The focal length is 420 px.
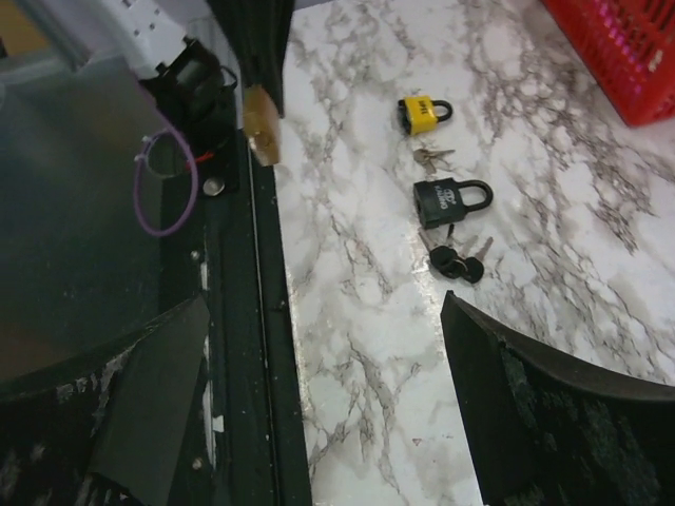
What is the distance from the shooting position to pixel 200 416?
43.6cm

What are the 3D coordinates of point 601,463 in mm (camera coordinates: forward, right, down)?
(61, 39, 31)

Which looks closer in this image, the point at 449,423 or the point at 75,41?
the point at 449,423

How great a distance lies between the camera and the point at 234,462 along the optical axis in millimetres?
414

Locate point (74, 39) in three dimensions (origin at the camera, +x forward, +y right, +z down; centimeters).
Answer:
(70.4, -45.7, -37.1)

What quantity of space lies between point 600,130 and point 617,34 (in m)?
0.106

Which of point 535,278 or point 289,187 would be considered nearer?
point 535,278

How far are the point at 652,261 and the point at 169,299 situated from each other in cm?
54.4

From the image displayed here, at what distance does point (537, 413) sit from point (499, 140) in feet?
1.670

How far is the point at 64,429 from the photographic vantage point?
73mm

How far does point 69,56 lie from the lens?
715 millimetres

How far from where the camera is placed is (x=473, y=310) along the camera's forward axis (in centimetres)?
13.0

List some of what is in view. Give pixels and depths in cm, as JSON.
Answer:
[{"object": "black padlock", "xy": [451, 200], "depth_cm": 47.1}]

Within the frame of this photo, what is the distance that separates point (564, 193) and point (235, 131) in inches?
17.44

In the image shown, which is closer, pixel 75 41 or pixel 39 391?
pixel 39 391

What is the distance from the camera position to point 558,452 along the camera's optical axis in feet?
0.233

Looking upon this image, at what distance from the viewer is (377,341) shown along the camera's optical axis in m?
0.443

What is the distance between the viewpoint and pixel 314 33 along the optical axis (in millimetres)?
671
